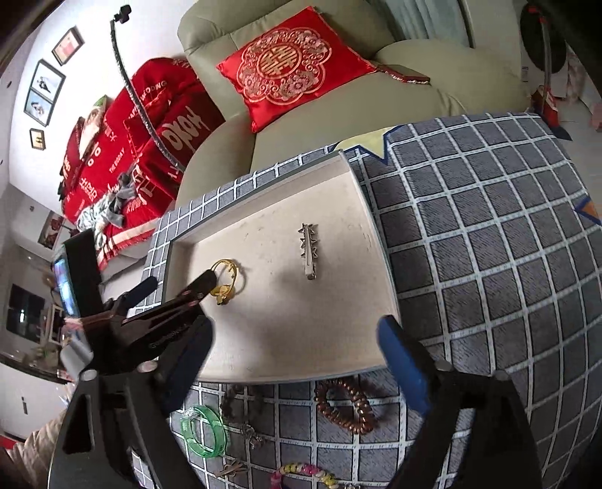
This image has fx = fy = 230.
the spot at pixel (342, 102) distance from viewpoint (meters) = 0.452
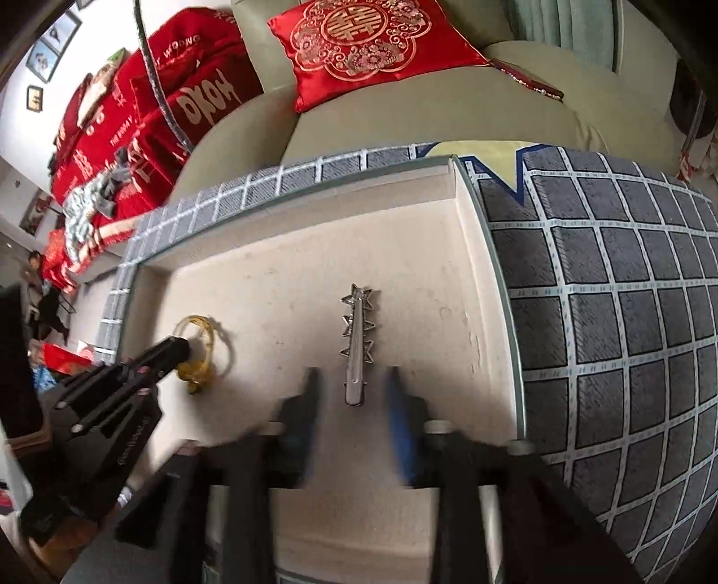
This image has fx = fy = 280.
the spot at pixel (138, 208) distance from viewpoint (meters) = 0.746
